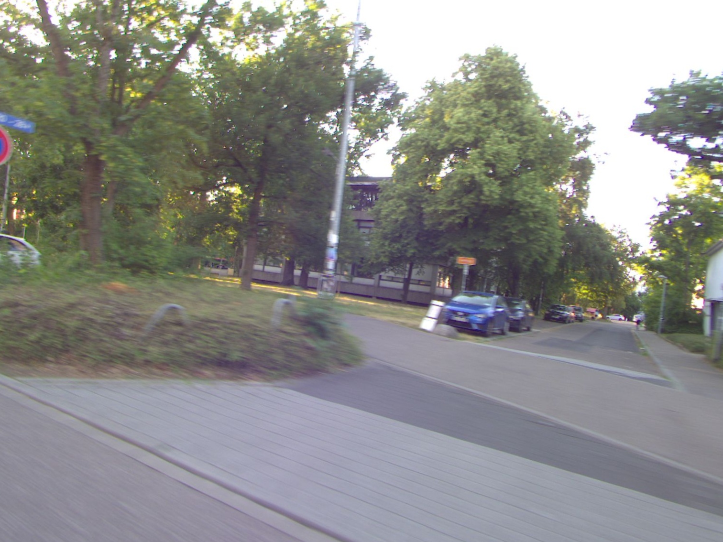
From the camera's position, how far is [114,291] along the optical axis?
7.76 m

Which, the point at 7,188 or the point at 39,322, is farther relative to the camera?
the point at 7,188

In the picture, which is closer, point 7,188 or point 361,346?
point 361,346

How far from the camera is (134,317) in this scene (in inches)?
257

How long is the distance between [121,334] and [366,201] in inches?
1864

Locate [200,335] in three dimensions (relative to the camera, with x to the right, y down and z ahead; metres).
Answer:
(-2.10, 0.81, 6.04)

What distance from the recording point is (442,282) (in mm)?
47932

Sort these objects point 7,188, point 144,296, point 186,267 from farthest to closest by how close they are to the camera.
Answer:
point 7,188
point 186,267
point 144,296

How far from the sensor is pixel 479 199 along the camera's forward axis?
25958 mm

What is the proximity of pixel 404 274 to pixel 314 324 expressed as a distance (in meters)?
34.5

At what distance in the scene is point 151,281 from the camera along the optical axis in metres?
10.7

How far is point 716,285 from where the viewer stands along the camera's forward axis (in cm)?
3503

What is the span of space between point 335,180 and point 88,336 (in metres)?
14.7

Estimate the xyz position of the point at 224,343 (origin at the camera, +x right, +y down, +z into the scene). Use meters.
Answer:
(-1.84, 0.94, 6.23)

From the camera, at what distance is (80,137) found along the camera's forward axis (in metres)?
9.15

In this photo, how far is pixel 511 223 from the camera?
26039mm

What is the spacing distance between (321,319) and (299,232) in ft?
39.8

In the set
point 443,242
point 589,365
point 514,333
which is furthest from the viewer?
point 443,242

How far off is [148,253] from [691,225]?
4076 cm

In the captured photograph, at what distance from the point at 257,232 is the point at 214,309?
43.9ft

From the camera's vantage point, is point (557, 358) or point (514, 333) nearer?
point (557, 358)

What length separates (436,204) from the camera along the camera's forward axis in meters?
27.8

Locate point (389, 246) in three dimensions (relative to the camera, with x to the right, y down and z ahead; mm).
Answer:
(1767, -1486, 30177)
